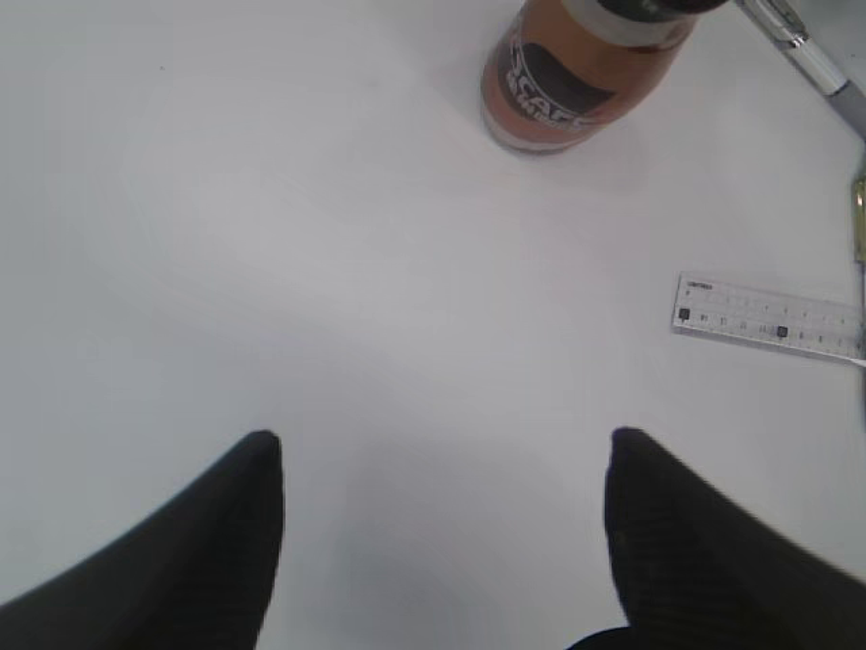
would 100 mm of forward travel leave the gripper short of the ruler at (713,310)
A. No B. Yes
B
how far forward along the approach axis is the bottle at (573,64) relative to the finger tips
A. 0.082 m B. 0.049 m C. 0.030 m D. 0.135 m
D
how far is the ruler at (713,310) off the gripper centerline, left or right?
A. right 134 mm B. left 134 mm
A
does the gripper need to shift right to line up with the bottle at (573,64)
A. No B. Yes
B
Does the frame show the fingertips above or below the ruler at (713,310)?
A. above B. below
B
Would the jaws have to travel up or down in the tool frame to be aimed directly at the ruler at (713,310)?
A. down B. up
A
